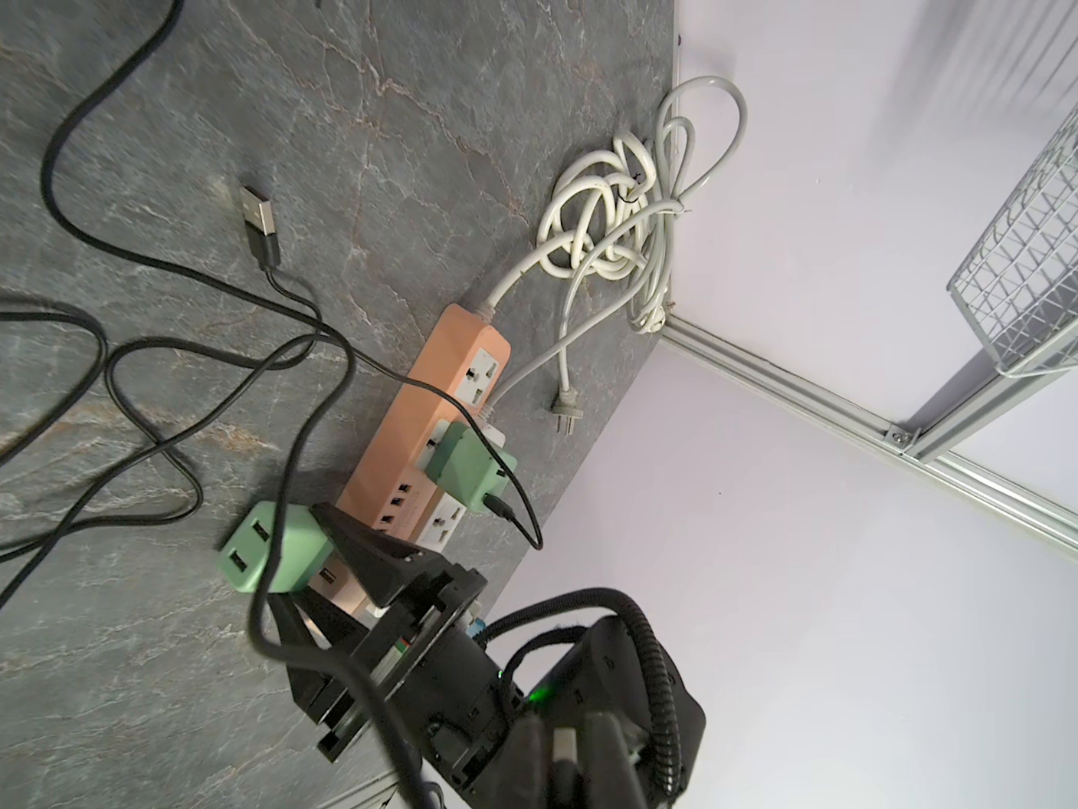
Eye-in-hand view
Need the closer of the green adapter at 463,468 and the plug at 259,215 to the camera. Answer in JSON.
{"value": "plug"}
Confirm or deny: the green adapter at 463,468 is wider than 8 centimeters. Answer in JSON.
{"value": false}
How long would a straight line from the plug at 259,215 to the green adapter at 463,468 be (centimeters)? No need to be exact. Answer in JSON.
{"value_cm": 17}
